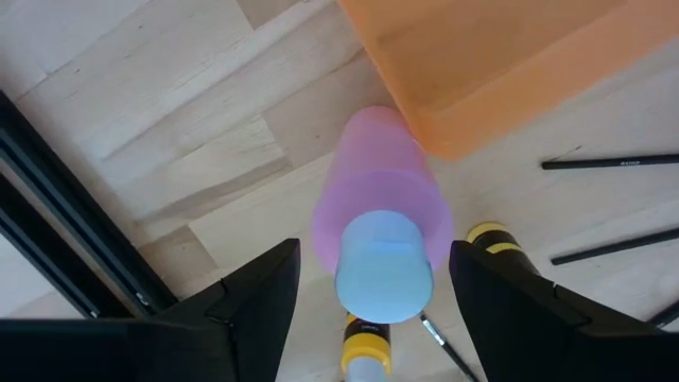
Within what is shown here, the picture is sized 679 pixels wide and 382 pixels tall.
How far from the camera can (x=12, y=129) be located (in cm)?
24.7

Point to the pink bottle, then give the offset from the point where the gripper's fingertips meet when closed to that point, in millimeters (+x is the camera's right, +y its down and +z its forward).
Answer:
(381, 216), offset (2, -12, -6)

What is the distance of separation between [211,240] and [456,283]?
0.236 meters

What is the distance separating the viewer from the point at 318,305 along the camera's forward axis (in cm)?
30.5

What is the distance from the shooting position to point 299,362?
0.335 meters

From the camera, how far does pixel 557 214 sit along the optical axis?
254 mm

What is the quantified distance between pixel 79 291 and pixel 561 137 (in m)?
0.403

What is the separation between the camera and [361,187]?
4.37 inches

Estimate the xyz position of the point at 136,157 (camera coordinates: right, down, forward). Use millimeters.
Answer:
(-159, -28, 263)

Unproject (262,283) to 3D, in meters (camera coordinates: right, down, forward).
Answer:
(-0.017, 0.019, 0.073)

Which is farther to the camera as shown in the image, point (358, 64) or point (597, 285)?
point (597, 285)

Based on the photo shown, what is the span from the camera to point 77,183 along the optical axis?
274mm

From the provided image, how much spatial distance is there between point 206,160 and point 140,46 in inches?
3.44

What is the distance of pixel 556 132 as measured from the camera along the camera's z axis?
0.231 metres

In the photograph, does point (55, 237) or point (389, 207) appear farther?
point (55, 237)

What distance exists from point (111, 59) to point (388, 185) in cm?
23.3

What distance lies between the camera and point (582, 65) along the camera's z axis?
0.214 meters

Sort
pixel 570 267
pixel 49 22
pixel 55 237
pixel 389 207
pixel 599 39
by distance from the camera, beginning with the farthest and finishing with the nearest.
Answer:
pixel 55 237 → pixel 570 267 → pixel 49 22 → pixel 599 39 → pixel 389 207
